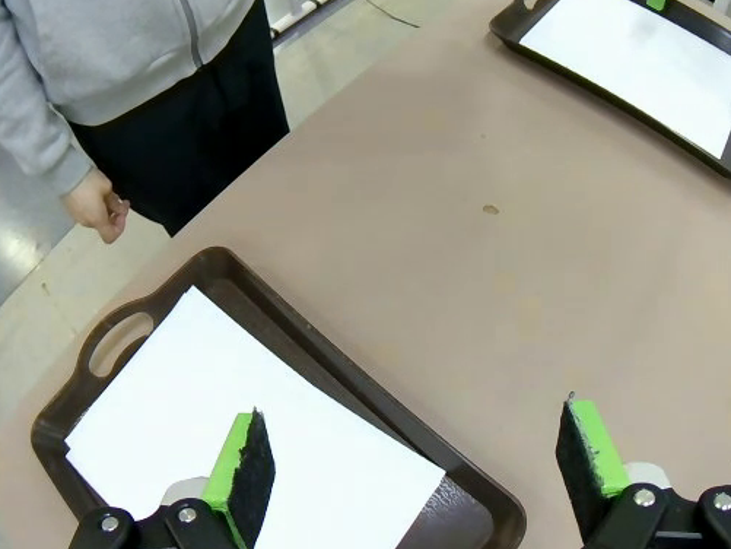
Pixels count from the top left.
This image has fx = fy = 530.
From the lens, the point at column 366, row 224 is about 53.2 centimetres away.
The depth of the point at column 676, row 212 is 50.6 centimetres.
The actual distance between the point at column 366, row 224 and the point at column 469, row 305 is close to 13.3 centimetres.
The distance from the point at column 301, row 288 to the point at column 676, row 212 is 41.0 centimetres.
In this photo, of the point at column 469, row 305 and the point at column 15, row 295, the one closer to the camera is the point at column 469, row 305.
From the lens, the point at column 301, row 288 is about 50.8 centimetres away.
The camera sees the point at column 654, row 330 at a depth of 45.5 centimetres.
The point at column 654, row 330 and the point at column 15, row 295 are 187.0 centimetres apart.
